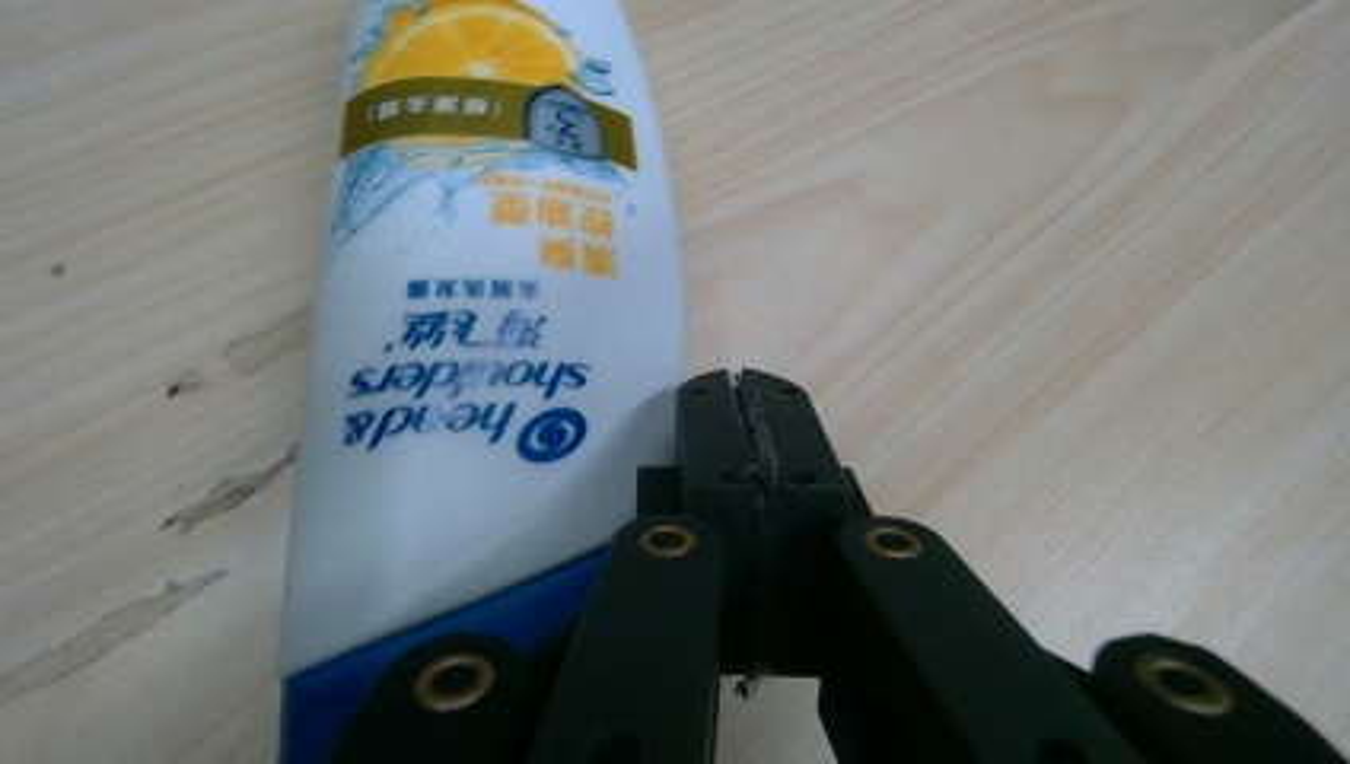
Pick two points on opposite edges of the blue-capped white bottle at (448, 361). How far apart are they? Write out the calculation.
True span ≈ 5.9 cm
Edge pixels: (315, 347), (672, 387)
Apparent span = sqrt((672 - 315)^2 + (387 - 347)^2) = 359 px
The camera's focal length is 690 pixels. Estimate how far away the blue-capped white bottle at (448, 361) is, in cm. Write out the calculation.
Depth = focal length * true span / apparent span = 690 * 5.9 / 359 = 11.3 cm
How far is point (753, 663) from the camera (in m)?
0.080
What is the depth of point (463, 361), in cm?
11.0
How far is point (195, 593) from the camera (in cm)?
11.3
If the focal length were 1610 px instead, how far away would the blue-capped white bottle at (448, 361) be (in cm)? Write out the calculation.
Depth = focal length * true span / apparent span = 1610 * 5.9 / 359 = 26.5 cm
